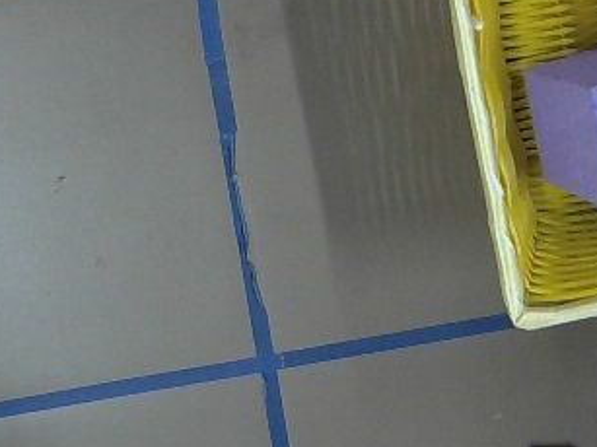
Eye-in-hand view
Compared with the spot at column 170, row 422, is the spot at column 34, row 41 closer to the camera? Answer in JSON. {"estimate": true}
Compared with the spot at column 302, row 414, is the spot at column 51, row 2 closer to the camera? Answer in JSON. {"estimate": true}
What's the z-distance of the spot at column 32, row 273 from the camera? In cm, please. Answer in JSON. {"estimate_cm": 48.9}
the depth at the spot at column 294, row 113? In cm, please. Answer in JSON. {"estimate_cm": 48.1}
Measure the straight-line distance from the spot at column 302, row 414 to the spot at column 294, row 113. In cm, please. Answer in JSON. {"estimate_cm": 17.9}
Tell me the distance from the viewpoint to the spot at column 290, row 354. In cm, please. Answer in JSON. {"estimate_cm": 52.7}
